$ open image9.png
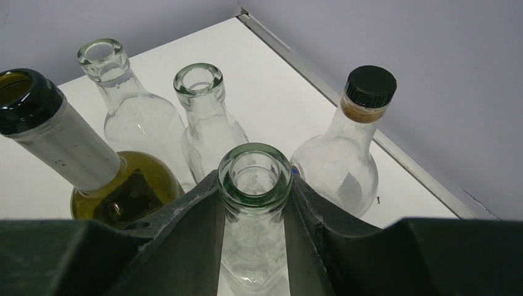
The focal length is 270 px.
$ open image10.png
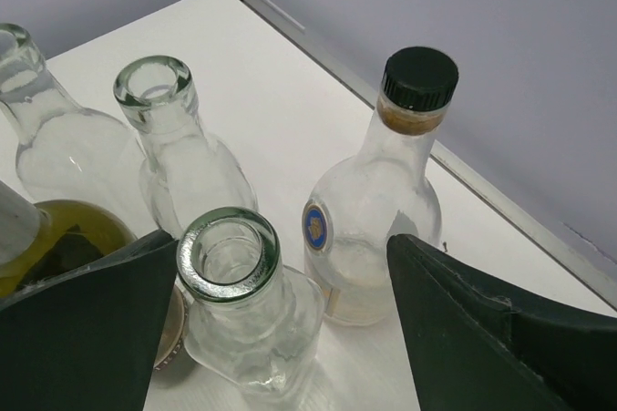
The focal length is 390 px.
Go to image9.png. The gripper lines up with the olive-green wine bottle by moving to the left.
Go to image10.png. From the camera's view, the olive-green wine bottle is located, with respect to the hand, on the left.
